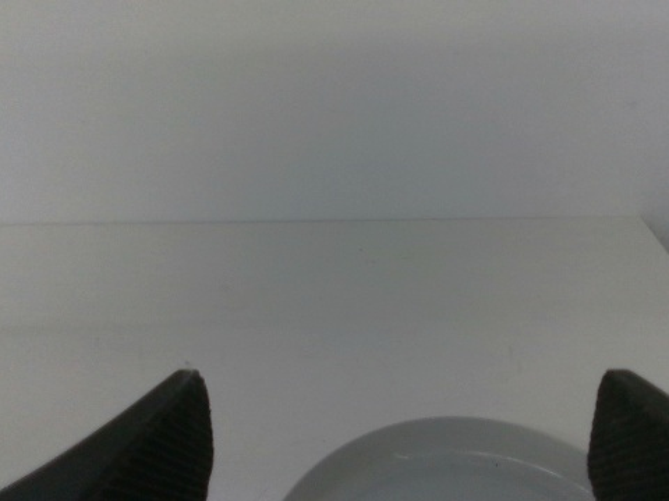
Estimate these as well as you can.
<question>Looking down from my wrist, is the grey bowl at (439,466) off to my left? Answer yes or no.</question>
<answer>No.</answer>
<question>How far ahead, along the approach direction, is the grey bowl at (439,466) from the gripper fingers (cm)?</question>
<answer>About 18.2 cm.</answer>
